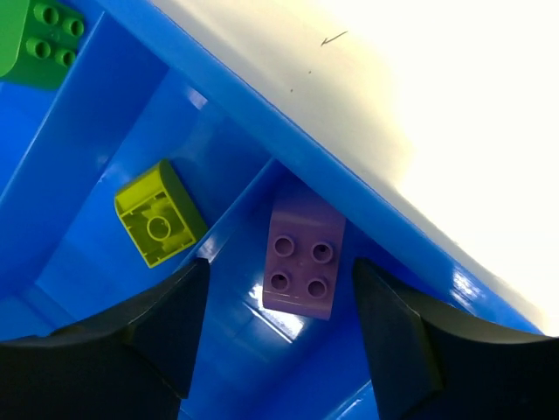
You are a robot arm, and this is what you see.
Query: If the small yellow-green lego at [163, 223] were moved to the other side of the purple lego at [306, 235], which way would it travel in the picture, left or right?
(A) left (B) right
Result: B
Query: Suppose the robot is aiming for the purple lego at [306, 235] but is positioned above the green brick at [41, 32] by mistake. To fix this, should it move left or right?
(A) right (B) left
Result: A
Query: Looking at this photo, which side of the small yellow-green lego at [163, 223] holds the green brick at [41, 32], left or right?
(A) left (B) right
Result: A
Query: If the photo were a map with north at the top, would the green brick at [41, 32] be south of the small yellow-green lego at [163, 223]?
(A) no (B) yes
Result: A
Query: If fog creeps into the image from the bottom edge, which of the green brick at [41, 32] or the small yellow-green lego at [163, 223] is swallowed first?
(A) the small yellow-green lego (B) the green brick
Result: A
